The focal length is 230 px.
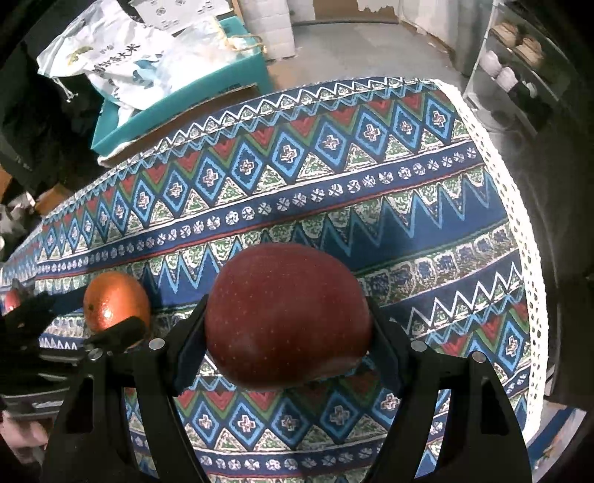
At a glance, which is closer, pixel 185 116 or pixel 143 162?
pixel 143 162

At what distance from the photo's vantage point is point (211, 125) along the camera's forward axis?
185mm

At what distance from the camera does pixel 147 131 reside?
1.018 feet

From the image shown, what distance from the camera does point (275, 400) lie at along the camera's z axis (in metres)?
0.14

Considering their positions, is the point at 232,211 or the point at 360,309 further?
the point at 232,211

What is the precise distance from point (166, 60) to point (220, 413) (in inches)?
19.49

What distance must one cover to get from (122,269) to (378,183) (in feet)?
0.81

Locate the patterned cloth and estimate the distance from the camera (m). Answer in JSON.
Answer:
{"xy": [371, 185], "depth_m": 0.164}

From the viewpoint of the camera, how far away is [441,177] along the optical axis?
148mm

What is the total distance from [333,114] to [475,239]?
15.3 centimetres

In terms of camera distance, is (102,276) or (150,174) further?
(150,174)

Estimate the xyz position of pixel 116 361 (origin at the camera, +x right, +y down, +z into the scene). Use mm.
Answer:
(-69, 49, 63)

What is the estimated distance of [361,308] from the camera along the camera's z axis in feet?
0.29

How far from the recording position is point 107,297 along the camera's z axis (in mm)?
129

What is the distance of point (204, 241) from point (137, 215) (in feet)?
0.27

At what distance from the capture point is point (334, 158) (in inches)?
6.80

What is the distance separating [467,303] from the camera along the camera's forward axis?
4.67 inches

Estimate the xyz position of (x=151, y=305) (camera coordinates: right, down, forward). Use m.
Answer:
(-0.122, 0.058, 0.173)
